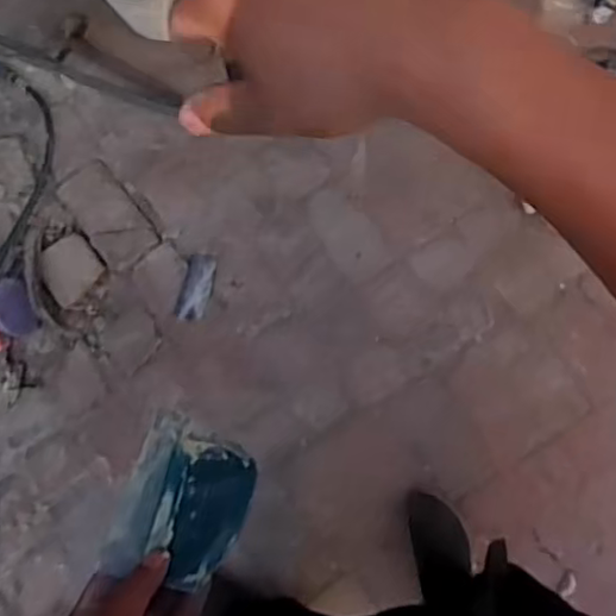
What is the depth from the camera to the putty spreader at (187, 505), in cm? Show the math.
Opposite edges: (181, 418), (120, 578)
True span across the line of sight: about 13.1 cm
Span in pixels = sqrt((181 - 120)^2 + (578 - 418)^2) = 171 px
Focal length: about 750 px
Depth = focal length * true span / span in pixels = 750 * 13.1 / 171 = 57.5 cm
